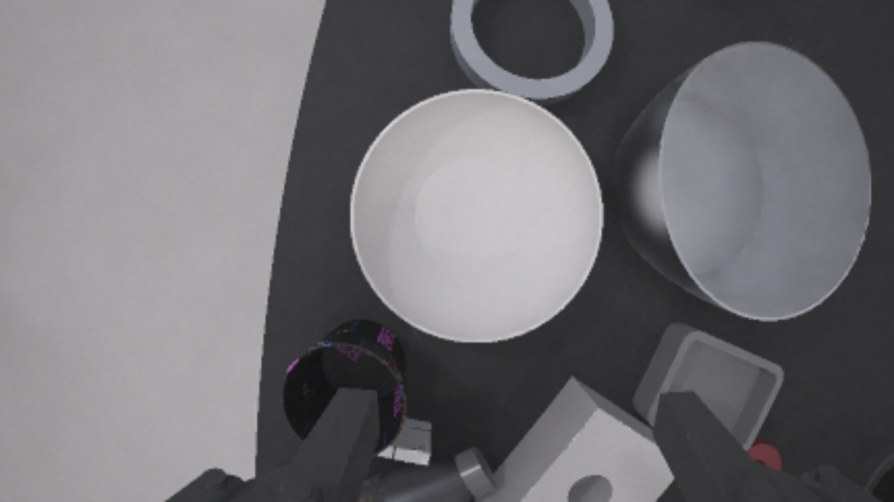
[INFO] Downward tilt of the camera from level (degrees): 86
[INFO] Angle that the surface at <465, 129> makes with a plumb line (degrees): 53
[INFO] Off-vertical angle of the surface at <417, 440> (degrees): 1
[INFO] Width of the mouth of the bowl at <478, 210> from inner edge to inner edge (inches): 5
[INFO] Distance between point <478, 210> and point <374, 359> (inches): 4
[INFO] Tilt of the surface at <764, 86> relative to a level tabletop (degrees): 83
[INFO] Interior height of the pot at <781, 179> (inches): 4
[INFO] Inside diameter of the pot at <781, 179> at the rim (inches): 5
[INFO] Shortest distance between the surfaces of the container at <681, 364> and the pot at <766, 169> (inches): 1
